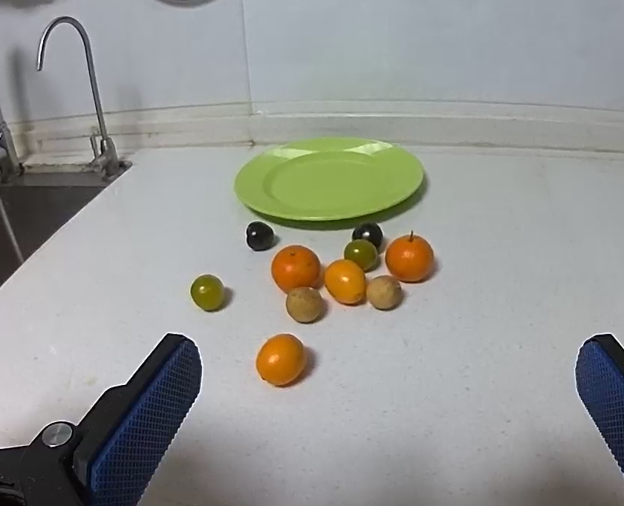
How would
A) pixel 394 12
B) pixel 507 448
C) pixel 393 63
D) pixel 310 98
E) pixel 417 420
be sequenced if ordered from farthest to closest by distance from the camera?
pixel 310 98 → pixel 393 63 → pixel 394 12 → pixel 417 420 → pixel 507 448

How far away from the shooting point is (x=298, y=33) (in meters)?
0.570

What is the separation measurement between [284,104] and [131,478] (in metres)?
0.612

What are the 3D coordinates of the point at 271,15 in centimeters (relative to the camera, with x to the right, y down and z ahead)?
(-6.5, -31.8, 56.2)

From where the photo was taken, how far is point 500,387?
0.266 meters

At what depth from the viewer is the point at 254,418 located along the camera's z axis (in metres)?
0.271

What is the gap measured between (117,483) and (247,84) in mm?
625

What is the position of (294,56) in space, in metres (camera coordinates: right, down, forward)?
(-0.030, -0.268, 0.589)

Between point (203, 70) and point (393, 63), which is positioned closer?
point (393, 63)

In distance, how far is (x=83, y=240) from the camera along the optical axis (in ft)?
1.551

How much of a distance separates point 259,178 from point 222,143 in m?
0.182

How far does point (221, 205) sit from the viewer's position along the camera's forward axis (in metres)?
0.509

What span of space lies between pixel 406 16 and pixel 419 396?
474mm

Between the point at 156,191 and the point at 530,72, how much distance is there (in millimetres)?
519

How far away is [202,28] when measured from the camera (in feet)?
1.938

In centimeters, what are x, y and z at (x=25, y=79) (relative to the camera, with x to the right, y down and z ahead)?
(-55.7, -30.0, 69.8)

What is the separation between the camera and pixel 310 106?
2.059ft

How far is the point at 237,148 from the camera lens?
0.652 m

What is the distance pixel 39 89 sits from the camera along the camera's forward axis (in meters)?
0.705

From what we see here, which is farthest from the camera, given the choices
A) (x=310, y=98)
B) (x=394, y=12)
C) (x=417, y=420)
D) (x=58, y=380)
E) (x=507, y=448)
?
(x=310, y=98)

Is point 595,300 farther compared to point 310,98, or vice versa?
point 310,98

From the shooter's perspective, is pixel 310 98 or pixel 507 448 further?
pixel 310 98

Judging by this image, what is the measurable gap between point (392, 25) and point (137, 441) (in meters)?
0.582
